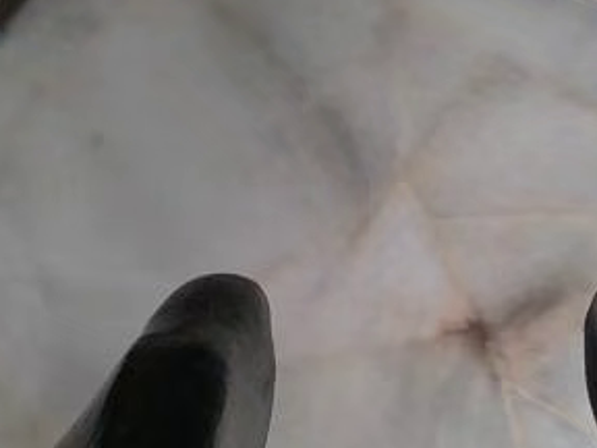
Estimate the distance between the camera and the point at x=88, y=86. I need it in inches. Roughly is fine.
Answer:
The camera sees the point at x=88, y=86 at a depth of 31 in.
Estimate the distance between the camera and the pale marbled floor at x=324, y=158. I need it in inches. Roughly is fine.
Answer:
The camera sees the pale marbled floor at x=324, y=158 at a depth of 28 in.
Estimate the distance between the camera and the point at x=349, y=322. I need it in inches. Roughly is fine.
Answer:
The camera sees the point at x=349, y=322 at a depth of 26 in.
